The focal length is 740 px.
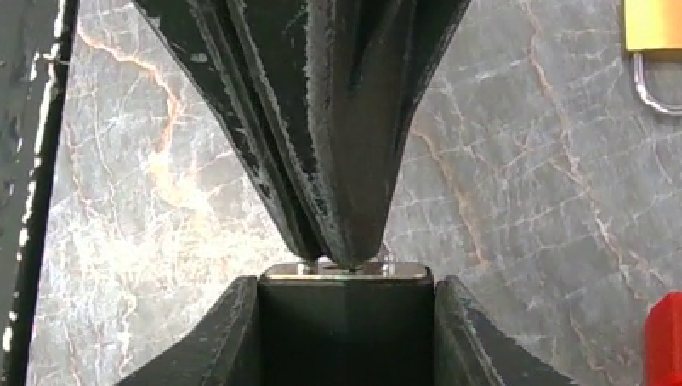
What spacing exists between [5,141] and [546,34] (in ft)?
0.764

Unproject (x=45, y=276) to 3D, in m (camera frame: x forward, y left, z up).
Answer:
(0.292, 0.116, -0.033)

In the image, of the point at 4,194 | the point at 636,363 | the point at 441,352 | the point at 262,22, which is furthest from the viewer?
the point at 4,194

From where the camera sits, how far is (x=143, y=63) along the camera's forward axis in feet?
1.058

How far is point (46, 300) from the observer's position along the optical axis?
0.289 metres

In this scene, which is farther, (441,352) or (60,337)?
(60,337)

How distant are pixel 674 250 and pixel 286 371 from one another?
0.191 m

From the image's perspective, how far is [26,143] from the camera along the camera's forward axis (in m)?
0.314

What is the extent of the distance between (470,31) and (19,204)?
0.658 ft

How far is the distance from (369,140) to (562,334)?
0.564ft

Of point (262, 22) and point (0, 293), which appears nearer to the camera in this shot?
point (262, 22)

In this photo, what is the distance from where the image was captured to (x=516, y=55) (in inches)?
12.03

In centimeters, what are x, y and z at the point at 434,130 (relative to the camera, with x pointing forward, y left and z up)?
(29.7, -3.8, 2.5)

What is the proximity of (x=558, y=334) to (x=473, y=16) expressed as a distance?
0.138 meters

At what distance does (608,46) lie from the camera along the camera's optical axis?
30.3cm

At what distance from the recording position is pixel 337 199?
12.0 cm

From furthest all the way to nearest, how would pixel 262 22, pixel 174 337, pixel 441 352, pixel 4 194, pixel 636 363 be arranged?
pixel 4 194
pixel 174 337
pixel 636 363
pixel 441 352
pixel 262 22

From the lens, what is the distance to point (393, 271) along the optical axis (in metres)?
0.137

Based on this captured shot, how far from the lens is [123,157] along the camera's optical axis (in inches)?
12.10

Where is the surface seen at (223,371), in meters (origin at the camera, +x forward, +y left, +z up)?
(0.095, 0.015, -0.023)

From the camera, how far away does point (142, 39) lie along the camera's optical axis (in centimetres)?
32.7

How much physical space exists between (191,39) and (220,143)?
0.205m

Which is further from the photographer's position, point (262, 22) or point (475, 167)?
point (475, 167)
